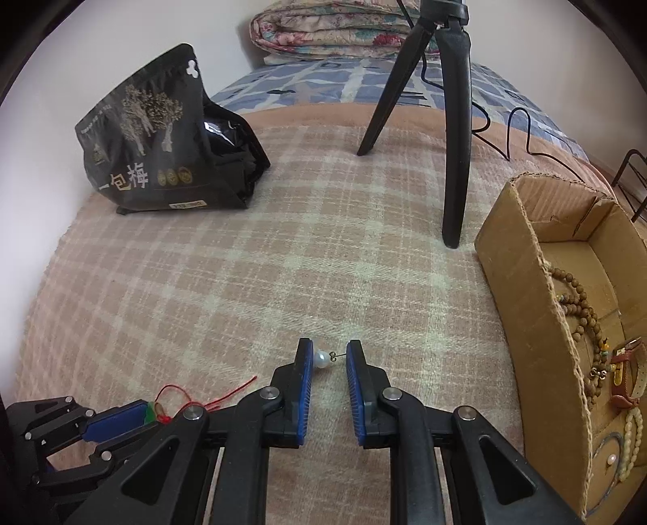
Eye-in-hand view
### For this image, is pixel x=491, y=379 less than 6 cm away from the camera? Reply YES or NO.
NO

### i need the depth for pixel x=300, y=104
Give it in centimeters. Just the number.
33.8

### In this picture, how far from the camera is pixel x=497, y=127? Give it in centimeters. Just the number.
24.7

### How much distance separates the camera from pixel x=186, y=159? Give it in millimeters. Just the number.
155

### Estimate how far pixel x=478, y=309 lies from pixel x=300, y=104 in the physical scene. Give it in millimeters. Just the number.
398

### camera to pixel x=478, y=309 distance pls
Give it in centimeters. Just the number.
13.1

